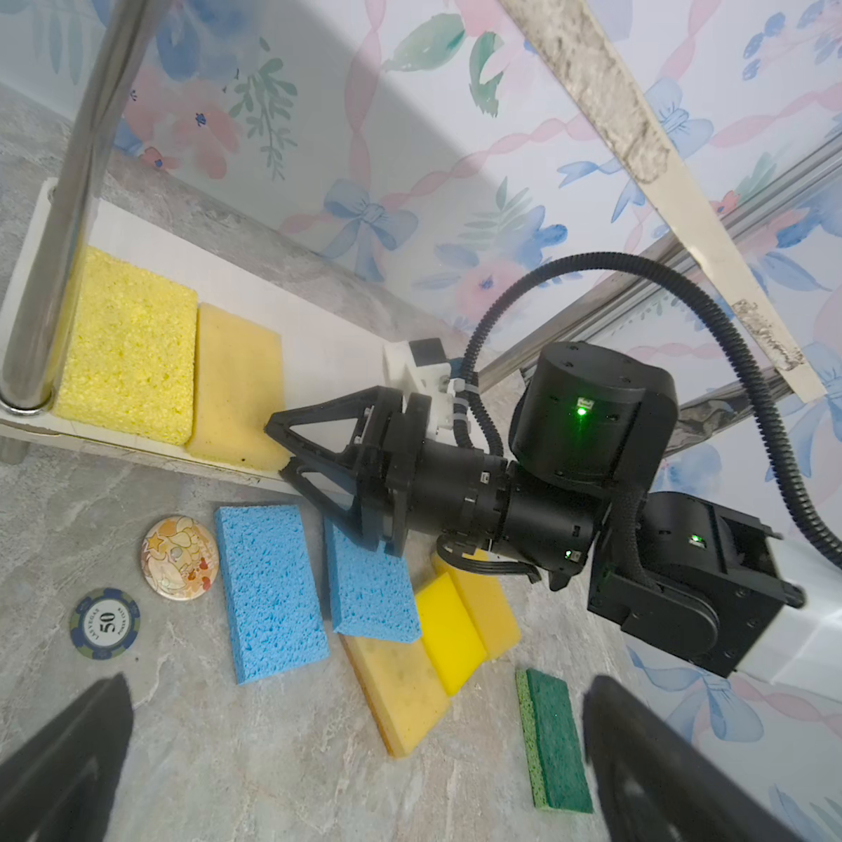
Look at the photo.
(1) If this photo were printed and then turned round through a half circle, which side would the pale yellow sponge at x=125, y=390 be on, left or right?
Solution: right
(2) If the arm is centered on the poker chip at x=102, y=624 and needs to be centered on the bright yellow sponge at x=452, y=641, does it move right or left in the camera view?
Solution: right
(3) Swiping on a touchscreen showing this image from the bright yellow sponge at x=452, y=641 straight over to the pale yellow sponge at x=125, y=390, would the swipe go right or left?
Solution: left
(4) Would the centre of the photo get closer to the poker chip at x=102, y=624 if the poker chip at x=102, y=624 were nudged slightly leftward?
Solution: no
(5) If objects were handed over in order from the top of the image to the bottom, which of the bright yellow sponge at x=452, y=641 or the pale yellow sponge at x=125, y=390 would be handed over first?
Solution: the pale yellow sponge
